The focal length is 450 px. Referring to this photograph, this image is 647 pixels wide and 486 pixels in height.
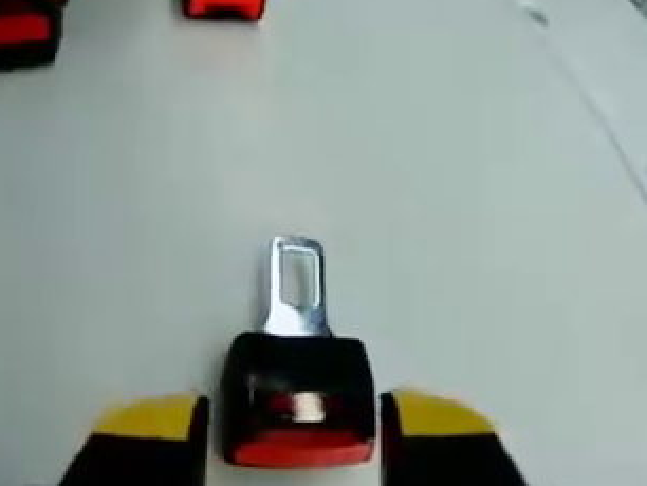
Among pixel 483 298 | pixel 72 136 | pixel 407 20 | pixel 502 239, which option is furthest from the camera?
pixel 407 20

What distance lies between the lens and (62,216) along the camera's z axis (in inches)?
6.34

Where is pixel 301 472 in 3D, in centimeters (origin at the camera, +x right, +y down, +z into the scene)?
(-0.6, 8.5, 15.0)

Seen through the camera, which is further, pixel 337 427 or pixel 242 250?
pixel 242 250

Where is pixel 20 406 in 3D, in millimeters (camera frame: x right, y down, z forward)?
(-105, 62, 125)

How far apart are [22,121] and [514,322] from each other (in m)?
0.26

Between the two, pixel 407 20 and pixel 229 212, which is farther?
pixel 407 20

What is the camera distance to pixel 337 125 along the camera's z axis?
0.23 meters

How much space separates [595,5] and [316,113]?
2.090 feet

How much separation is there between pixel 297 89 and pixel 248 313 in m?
0.13

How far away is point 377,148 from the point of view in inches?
9.11

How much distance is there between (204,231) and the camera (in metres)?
0.18

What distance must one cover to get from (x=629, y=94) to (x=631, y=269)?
27.5cm

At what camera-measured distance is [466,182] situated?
24.2 cm

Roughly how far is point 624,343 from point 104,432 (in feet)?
0.92

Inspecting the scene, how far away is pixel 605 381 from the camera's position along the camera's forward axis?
21.3 cm

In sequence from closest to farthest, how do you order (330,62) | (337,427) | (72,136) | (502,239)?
(337,427) → (72,136) → (502,239) → (330,62)

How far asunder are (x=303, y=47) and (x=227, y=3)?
2.11 inches

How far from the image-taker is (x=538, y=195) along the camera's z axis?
0.26 m

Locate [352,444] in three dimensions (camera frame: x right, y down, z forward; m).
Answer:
(0.009, 0.057, 0.118)

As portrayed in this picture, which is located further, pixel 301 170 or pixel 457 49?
pixel 457 49

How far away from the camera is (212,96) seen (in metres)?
0.21

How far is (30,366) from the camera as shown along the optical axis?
0.13 meters
